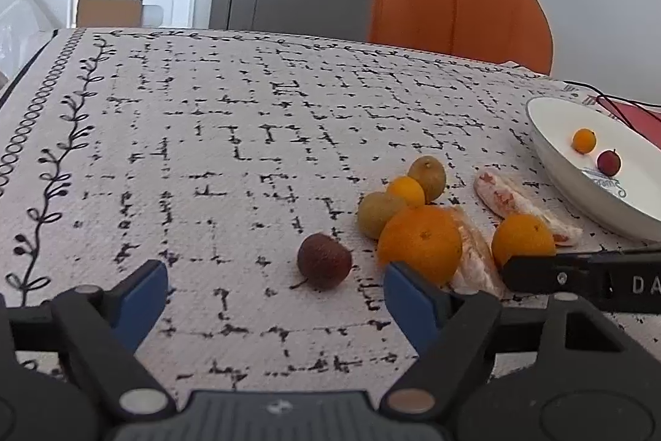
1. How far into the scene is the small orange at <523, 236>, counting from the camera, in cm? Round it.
About 21 centimeters from the camera.
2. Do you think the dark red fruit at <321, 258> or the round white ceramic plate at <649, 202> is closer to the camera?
Looks like the dark red fruit.
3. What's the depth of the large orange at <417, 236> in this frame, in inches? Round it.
The camera is 8 inches from the large orange at <417, 236>.
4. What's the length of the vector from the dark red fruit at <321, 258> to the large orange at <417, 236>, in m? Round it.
Straight line: 0.04 meters.
